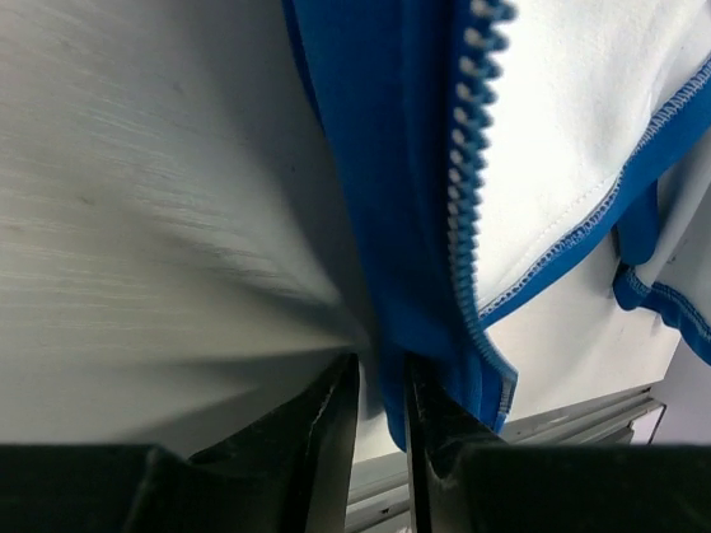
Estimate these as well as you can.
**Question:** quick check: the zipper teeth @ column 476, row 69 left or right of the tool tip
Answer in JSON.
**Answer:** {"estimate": "right"}

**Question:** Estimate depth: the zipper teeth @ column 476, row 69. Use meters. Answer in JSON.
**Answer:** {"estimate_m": 0.082}

